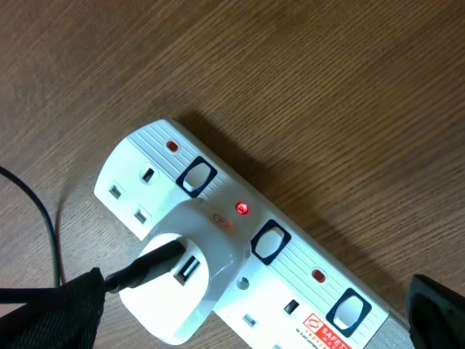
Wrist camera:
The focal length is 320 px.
Operator: What distance along the pointing axis separates the jaws from the white adapter at (186, 271) in cm?
Robot: Something like 4 cm.
Operator: I want to know the distance between the gripper fingertips and the socket at (278, 281). Answer in cm.
Robot: Roughly 7 cm.
Operator: What side-to-side motion aligns the claw with the white adapter at (186, 271) in cm?
Robot: 3 cm left.
